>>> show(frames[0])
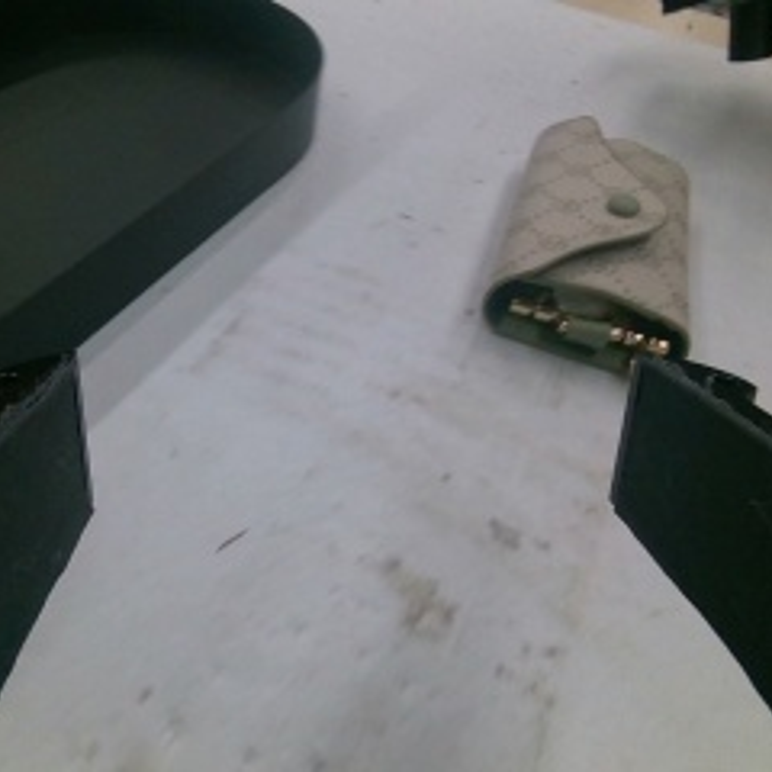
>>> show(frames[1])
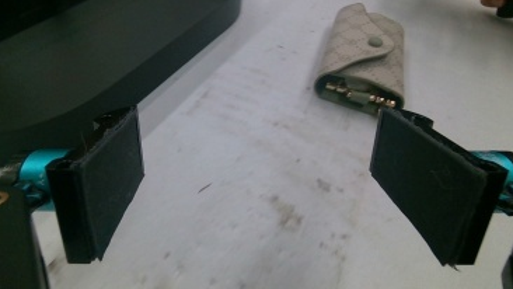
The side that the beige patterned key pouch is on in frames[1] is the right.
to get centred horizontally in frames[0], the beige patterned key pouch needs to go left.
